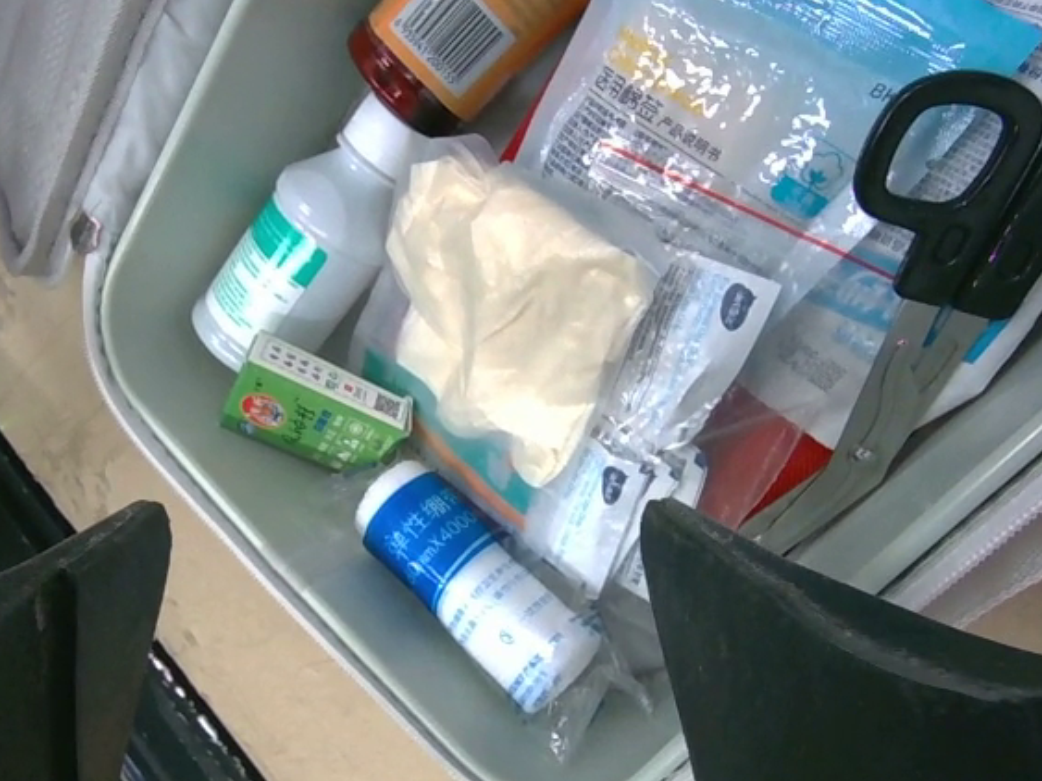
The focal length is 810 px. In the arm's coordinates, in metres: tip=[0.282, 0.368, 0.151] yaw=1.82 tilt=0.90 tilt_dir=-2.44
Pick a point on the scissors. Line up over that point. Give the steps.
Scissors: pixel (989, 241)
Spot straight below the gripper: (556, 453)
Offset right in the picture ≈ 0.097 m
Offset up in the picture ≈ 0.054 m
Picture right, in the arm's axes = (cos(yaw), sin(yaw)) = (cos(1.82), sin(1.82)) = (-0.247, 0.969)
Picture up, in the arm's axes = (-sin(yaw), cos(yaw)) = (-0.969, -0.247)
Move = offset right * picture right + offset up * picture up = 0.097 * (-0.247, 0.969) + 0.054 * (-0.969, -0.247) = (-0.076, 0.081) m
Target = tip + move = (0.282, 0.368) + (-0.076, 0.081) = (0.206, 0.449) m
Length of the move = sqrt((-0.076)^2 + 0.081^2) = 0.111 m
Lined up to begin with (within 0.02 m)? 0.111 >= 0.02, so no
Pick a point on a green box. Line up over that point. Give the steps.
Green box: pixel (302, 404)
Spot straight below the gripper: (556, 453)
Offset right in the picture ≈ -0.082 m
Offset up in the picture ≈ 0.012 m
Picture right, in the arm's axes = (cos(yaw), sin(yaw)) = (cos(1.82), sin(1.82)) = (-0.247, 0.969)
Picture up, in the arm's axes = (-sin(yaw), cos(yaw)) = (-0.969, -0.247)
Move = offset right * picture right + offset up * picture up = -0.082 * (-0.247, 0.969) + 0.012 * (-0.969, -0.247) = (0.009, -0.082) m
Target = tip + move = (0.282, 0.368) + (0.009, -0.082) = (0.291, 0.286) m
Length of the move = sqrt(0.009^2 + (-0.082)^2) = 0.082 m
Lined up to begin with (within 0.02 m)? 0.082 >= 0.02, so no
